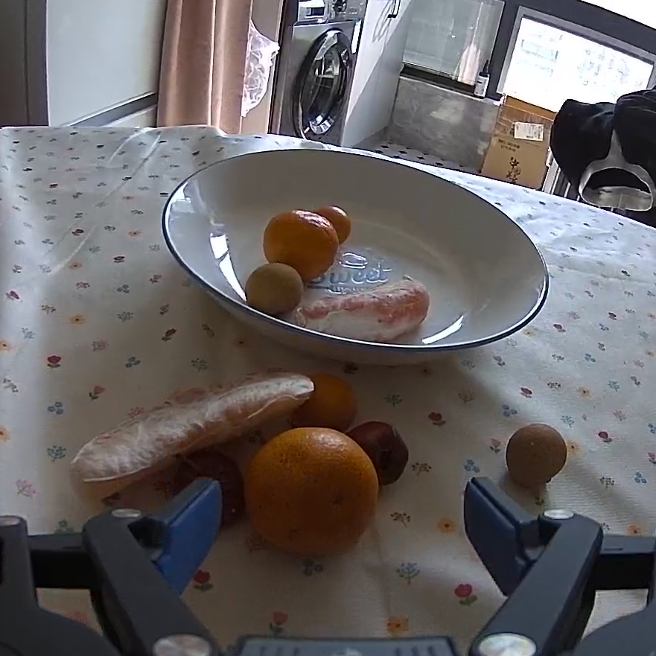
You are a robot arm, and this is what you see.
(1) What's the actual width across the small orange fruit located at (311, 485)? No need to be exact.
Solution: I'd say 42 mm.
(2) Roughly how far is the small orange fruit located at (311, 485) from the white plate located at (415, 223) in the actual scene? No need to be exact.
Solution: ~230 mm
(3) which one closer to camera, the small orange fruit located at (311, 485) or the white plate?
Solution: Closer: the small orange fruit
